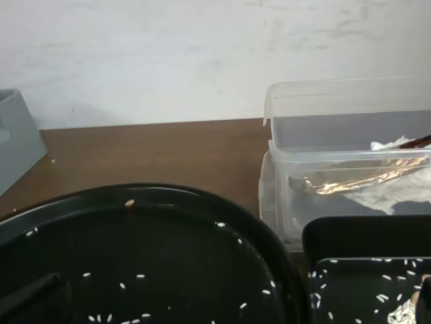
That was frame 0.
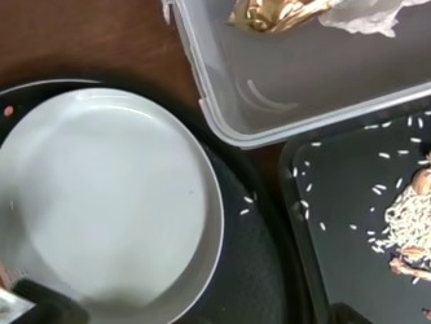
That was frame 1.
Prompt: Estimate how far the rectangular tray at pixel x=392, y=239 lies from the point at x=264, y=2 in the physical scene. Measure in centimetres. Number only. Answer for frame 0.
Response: 38.8

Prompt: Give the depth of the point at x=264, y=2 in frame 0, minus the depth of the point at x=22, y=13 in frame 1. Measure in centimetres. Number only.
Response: 20.2

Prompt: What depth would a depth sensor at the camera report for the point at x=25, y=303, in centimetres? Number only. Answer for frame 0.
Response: 8.0

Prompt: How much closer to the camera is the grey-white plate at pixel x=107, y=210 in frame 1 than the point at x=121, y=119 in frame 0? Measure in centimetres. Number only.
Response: 33.6

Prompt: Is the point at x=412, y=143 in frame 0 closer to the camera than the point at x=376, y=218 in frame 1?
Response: No.

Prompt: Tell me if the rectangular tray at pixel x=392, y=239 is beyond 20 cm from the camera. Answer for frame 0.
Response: Yes.

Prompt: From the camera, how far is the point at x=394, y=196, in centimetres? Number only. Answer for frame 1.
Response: 28.8

